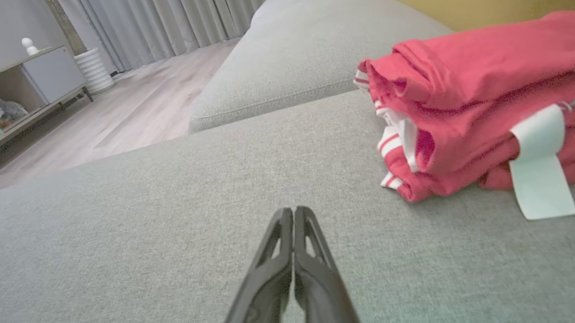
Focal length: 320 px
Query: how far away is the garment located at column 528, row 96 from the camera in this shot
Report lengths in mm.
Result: 172 mm.
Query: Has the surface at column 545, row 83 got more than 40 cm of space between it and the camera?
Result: No.
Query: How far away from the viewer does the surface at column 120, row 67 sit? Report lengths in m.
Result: 3.744 m from the camera.
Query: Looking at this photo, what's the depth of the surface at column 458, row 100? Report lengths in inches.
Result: 6.9 in, roughly.
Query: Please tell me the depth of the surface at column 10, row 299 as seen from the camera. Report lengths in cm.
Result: The camera is 22.1 cm from the surface at column 10, row 299.
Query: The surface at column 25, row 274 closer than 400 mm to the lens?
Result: Yes.
